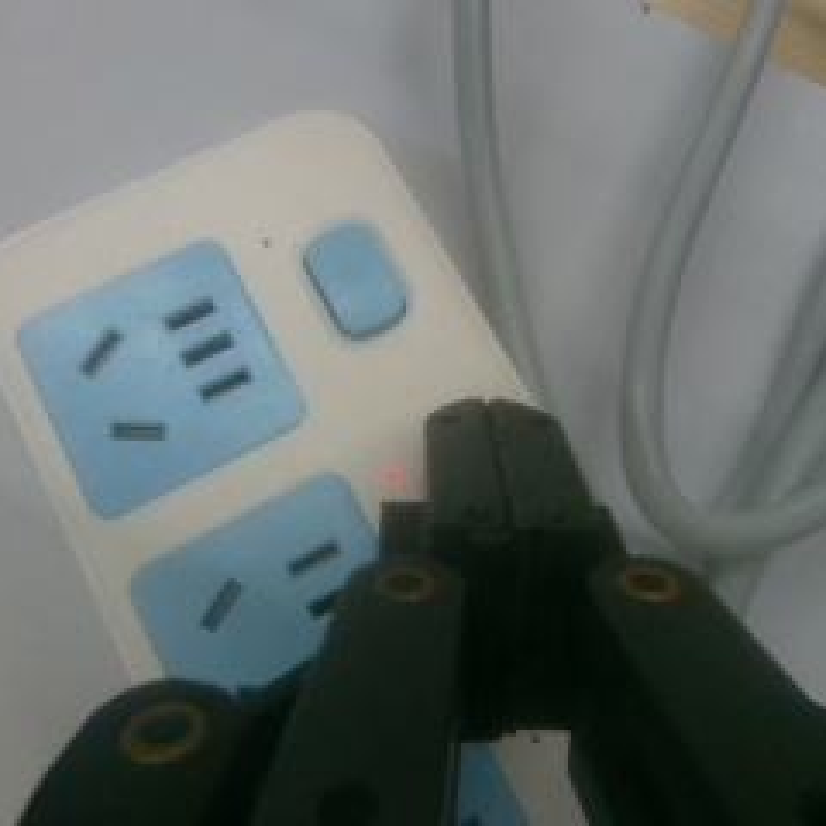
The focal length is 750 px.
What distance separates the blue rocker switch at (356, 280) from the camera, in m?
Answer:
0.115 m.
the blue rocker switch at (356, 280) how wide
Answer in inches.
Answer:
0.5 in.
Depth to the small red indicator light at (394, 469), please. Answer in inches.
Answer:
4.3 in.
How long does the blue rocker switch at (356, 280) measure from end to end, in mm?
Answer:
19 mm.
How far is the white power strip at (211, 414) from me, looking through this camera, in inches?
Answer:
4.4 in.
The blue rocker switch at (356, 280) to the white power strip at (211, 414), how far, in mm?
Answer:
30 mm.
